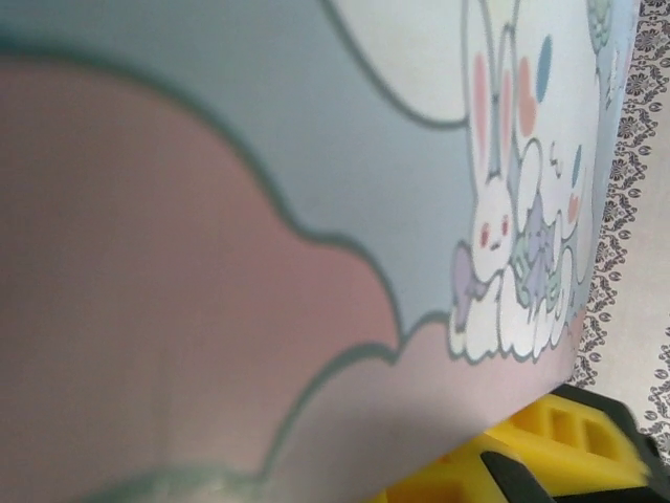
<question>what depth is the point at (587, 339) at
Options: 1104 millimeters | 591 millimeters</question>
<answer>591 millimeters</answer>
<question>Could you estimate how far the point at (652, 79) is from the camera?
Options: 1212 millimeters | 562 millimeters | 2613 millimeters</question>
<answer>562 millimeters</answer>
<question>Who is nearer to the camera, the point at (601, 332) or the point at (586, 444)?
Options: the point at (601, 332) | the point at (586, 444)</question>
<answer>the point at (586, 444)</answer>
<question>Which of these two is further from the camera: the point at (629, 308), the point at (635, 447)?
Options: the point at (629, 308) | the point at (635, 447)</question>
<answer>the point at (629, 308)</answer>
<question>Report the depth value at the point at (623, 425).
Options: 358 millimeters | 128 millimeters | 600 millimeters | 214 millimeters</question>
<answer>128 millimeters</answer>
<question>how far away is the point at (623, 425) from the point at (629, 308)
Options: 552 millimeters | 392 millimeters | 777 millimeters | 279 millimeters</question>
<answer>552 millimeters</answer>
